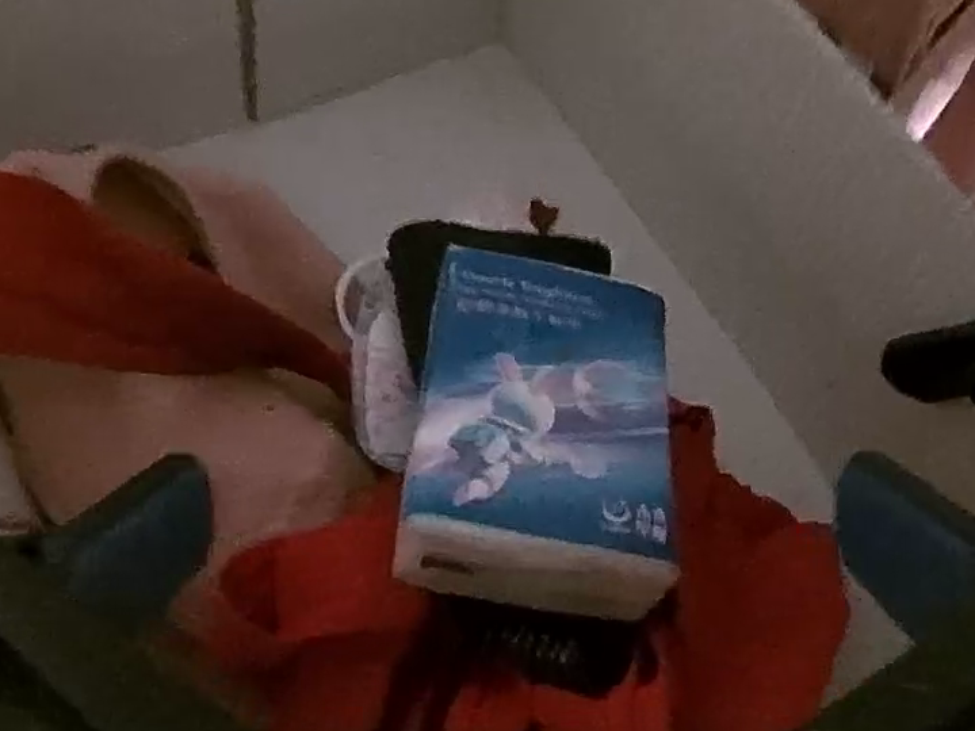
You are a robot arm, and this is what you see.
Which side of centre would the white cardboard box at (750, 79) appear on in a copy of this photo wrongly mirrored left-to-right twice, right or left?
a: left
b: right
b
If the picture were mirrored horizontally, on which side of the red strip at (48, 279) would the blue tissue pack at (546, 418) show up, left or right?
a: left
b: right
a
Would denying that the blue tissue pack at (546, 418) is to the right of the red strip at (48, 279) be a mistake?
a: no
b: yes
b
In a list sorted by increasing x-coordinate, would an object exactly at the image centre come after or before the pink garment at (210, 404)?
a: after
b: before
a
The white cardboard box at (750, 79) should sit in the middle of the final image. Adding canvas is not allowed, only trimming: which side, left or right?
a: right
b: left
b
